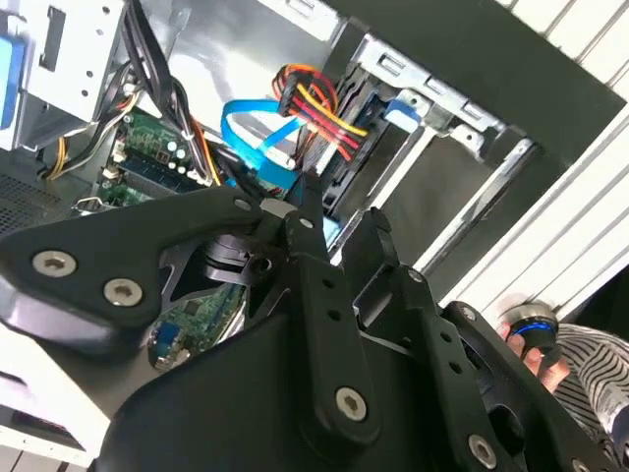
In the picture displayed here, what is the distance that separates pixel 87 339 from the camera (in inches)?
2.53

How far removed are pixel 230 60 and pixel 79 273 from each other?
30.6 centimetres

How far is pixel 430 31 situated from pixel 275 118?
0.21 metres

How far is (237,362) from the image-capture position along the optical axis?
0.235 feet

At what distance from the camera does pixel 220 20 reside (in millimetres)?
314

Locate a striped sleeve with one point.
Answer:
(591, 344)

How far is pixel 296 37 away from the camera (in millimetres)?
321

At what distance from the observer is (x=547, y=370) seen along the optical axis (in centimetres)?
45.3

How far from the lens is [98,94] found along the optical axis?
0.618 ft

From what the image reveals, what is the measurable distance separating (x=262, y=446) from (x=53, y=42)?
0.20 m

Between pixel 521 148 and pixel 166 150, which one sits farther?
pixel 166 150

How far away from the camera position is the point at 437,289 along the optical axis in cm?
23.2

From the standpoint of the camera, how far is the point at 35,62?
0.18 meters

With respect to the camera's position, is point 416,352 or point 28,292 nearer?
point 28,292

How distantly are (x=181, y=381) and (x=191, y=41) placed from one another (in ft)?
1.08

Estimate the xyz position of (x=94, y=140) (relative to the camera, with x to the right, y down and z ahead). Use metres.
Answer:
(-0.194, -0.083, 0.344)

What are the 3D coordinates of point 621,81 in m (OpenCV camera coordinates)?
(0.270, -0.133, 0.337)

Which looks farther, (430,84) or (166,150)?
(166,150)
